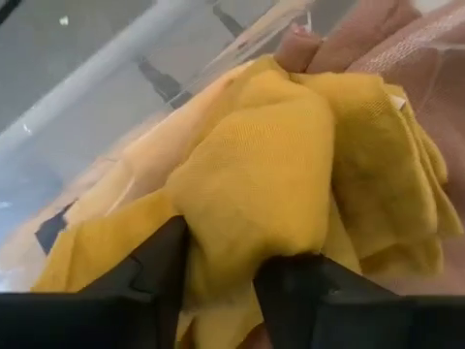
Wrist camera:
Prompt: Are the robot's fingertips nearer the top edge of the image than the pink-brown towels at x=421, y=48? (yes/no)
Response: No.

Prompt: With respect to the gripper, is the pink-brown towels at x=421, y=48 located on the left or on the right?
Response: That's right.

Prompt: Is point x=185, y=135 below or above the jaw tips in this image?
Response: In the image, point x=185, y=135 is above the jaw tips.

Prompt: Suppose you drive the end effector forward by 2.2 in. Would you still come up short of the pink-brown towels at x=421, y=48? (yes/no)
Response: no

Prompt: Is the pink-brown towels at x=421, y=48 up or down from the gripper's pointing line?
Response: It's up.

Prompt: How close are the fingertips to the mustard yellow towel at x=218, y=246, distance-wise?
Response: The gap is 0.024 m.

